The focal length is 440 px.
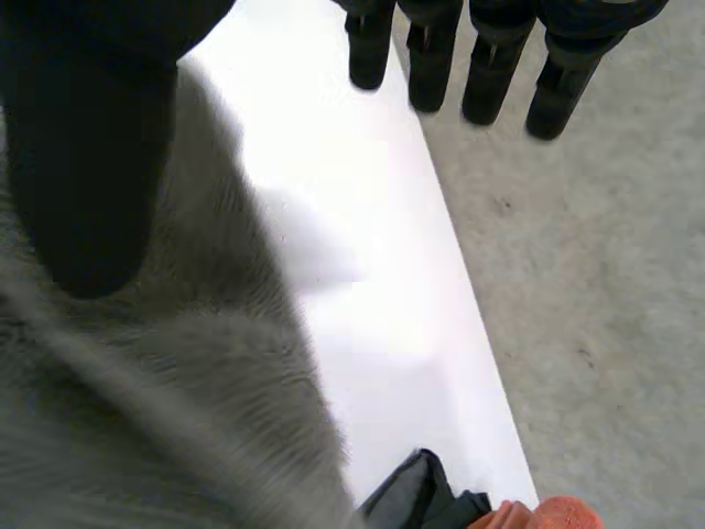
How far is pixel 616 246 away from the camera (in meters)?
0.499

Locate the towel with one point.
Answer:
(166, 419)

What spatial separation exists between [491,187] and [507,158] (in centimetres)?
4.2

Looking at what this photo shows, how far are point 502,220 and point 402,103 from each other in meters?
0.207

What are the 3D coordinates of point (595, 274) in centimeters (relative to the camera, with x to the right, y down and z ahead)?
(29.3, 1.7, 51.2)

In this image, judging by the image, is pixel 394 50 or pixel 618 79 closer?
pixel 618 79

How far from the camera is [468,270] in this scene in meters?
0.595

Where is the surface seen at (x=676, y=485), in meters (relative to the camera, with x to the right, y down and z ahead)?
(0.364, 0.249, 0.478)

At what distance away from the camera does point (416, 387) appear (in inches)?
14.86

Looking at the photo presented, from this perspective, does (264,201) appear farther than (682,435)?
No

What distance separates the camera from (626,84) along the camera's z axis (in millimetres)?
487

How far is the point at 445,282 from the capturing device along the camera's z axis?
1.681 feet

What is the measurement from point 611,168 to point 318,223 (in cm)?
37.7

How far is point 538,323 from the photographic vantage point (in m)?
0.549

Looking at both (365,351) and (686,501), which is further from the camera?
(686,501)

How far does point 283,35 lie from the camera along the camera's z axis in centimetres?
37.2

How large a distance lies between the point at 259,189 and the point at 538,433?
487mm

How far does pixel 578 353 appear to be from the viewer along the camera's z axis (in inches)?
20.69
